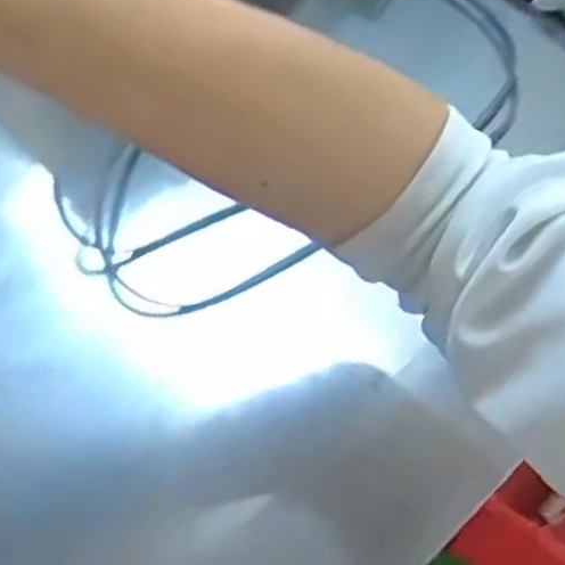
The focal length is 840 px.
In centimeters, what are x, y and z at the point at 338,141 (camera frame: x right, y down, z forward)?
(2.0, -5.0, 30.3)

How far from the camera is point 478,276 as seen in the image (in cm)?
28.9

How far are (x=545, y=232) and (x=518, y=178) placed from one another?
0.109 ft

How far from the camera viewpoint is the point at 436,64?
66.6 cm

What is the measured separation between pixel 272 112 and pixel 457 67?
40.7cm

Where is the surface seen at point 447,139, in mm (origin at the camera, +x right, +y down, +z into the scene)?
(61, -52, 316)

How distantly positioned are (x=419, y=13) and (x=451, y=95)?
0.067 metres

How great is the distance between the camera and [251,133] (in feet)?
0.973

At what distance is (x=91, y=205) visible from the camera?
0.534 meters

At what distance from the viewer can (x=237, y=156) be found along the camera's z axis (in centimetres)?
30.5

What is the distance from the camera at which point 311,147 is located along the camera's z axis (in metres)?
0.302

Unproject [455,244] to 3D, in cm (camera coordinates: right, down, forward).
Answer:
(6.4, -1.4, 31.8)

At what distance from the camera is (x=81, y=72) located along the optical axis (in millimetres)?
268

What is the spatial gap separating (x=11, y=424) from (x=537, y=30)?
21.59 inches

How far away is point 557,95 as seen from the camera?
624 mm

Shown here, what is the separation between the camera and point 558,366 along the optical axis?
0.286 meters
